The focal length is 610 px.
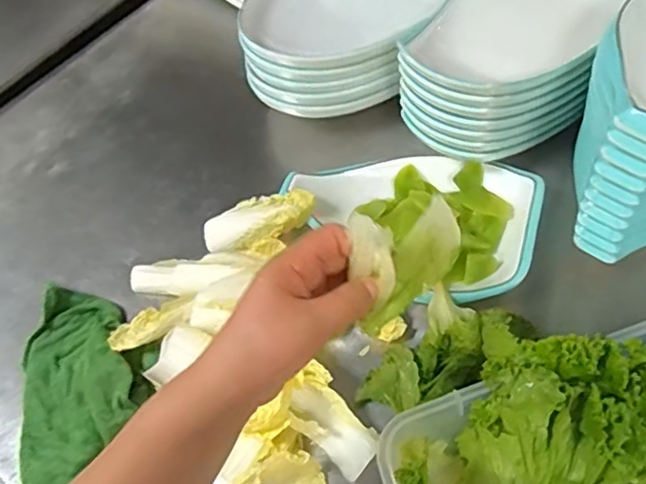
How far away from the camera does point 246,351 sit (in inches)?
12.98

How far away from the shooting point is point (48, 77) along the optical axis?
0.89 m

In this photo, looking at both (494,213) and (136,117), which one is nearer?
(494,213)

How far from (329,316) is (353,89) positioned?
42.9 centimetres

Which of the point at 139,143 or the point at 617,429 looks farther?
the point at 139,143

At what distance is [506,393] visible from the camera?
38.5 centimetres

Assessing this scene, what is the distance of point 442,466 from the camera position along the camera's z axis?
46.8 cm

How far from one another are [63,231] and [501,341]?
1.731 feet

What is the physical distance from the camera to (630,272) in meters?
0.63

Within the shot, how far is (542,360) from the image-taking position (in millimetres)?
394

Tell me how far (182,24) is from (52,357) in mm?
555

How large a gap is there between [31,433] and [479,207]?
47.5cm

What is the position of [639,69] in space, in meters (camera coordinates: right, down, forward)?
(0.278, -0.152, 0.507)

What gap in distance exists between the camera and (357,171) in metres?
0.68

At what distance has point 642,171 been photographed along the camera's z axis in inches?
17.64

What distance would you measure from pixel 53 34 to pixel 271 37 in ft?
1.92

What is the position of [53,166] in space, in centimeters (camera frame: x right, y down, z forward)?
(-32.4, -9.1, 79.1)

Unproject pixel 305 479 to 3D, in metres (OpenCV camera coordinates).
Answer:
(-0.013, 0.200, 0.508)

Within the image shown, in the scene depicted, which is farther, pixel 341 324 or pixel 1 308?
pixel 1 308

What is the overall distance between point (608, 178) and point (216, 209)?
0.42 m

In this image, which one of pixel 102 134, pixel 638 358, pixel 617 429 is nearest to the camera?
pixel 617 429

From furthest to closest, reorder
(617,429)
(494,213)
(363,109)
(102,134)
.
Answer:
(102,134), (363,109), (494,213), (617,429)

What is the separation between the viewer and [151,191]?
0.74m
